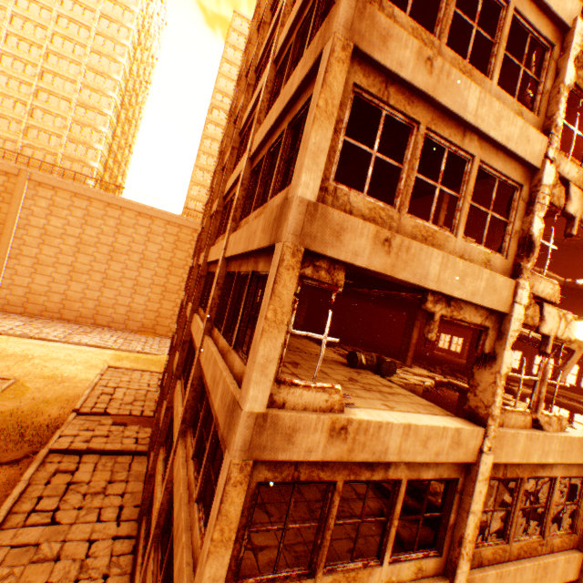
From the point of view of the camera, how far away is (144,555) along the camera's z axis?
1053cm

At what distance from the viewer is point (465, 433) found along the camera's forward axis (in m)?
5.57

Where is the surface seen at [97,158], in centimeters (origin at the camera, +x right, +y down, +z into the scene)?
(-3215, -2191, 4819)

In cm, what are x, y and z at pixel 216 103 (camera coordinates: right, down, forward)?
(-1404, -3515, 5447)

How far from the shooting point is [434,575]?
568cm

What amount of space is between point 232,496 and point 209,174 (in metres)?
58.7

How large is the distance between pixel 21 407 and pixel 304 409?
82.7ft

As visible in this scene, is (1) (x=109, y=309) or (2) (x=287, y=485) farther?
(1) (x=109, y=309)

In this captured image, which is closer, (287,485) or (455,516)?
(455,516)

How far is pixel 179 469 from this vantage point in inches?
281

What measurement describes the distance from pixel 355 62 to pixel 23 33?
67001 millimetres

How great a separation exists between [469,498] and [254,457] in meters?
4.66

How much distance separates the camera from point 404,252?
475cm

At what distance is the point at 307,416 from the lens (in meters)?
4.27

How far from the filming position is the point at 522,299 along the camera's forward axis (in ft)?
19.2

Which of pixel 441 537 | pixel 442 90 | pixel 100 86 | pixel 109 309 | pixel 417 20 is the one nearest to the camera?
pixel 442 90

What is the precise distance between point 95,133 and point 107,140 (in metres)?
2.21

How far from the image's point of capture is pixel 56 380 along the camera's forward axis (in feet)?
80.8

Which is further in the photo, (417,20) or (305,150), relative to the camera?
(417,20)

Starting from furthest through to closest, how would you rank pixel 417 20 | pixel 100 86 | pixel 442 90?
pixel 100 86, pixel 417 20, pixel 442 90

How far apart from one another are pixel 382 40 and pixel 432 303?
4224 millimetres

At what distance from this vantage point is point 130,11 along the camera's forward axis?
4866 cm

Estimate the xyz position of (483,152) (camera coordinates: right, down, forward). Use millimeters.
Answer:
(3585, -2597, 5449)
